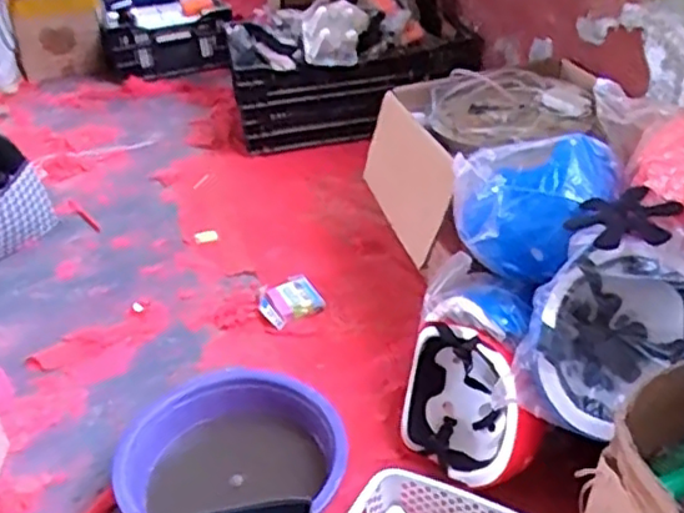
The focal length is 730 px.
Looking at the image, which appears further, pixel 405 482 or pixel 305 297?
pixel 305 297

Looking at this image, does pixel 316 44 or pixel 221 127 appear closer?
pixel 316 44

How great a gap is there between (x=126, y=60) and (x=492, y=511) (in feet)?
6.26

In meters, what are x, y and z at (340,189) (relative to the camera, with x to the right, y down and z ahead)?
(-0.004, -0.155, 1.672)

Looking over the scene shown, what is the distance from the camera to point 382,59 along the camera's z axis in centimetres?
180.1

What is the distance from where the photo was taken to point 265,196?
1.69 meters

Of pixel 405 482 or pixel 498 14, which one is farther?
pixel 498 14

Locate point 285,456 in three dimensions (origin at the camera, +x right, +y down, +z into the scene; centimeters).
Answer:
(-8.5, 30.0, 108.9)

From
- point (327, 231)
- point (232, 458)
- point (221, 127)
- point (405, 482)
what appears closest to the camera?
point (405, 482)

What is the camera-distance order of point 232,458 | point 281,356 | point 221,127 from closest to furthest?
1. point 232,458
2. point 281,356
3. point 221,127

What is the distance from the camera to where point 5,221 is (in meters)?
1.50

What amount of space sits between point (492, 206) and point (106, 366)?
0.75m

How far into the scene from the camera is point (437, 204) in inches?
46.92

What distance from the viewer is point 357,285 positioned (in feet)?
4.60

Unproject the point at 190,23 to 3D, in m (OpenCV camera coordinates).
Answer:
(-0.483, -0.743, 2.310)

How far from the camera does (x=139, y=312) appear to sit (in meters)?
1.39

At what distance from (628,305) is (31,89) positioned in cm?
213.7

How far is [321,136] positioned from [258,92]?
0.720 ft

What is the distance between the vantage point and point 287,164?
5.866 feet

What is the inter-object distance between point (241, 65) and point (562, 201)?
111.0cm

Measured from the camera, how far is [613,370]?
2.934 ft

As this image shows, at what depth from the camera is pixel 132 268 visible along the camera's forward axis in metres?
1.53

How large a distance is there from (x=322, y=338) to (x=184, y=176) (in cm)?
71.6
